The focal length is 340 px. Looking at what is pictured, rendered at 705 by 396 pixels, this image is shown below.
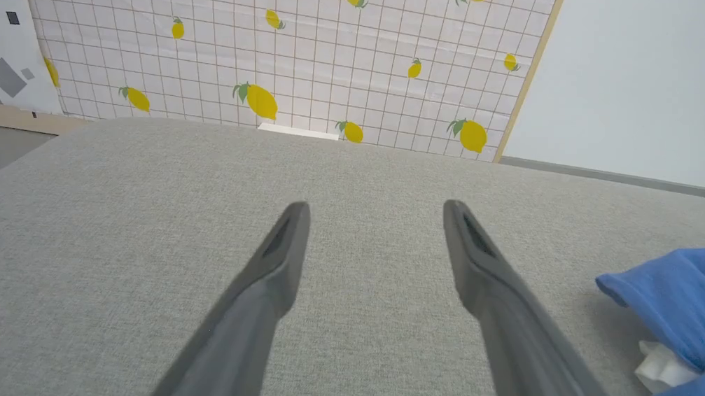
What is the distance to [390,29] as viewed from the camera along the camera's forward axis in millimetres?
716

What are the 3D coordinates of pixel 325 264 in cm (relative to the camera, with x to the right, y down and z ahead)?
(-1.9, 4.6, 24.4)

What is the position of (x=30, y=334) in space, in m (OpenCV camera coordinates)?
(-0.174, 0.074, 0.184)

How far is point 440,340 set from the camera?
0.672ft

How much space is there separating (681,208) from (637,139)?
2.550ft

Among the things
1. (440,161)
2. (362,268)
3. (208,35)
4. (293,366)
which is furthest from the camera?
(208,35)

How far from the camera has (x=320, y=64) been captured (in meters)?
0.765

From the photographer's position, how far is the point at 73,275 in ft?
0.710

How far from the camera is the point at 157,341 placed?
187mm

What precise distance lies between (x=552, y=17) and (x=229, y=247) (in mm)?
783

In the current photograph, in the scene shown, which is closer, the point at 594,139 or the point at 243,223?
the point at 243,223

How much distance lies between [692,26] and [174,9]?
127.3 cm

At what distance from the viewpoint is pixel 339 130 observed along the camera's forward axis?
0.849m

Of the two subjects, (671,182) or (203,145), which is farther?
(671,182)

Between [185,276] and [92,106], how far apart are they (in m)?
0.876

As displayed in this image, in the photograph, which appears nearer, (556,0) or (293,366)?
(293,366)

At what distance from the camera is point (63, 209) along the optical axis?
0.265 meters

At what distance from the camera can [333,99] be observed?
80.8cm

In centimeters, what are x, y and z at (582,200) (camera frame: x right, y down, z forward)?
(25.6, 0.3, 37.2)

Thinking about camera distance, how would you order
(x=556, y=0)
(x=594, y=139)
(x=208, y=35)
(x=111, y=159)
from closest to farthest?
(x=111, y=159)
(x=556, y=0)
(x=208, y=35)
(x=594, y=139)

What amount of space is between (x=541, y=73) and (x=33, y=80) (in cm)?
129.6

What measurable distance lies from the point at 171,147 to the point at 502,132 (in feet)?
2.422

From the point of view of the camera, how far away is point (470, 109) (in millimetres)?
802
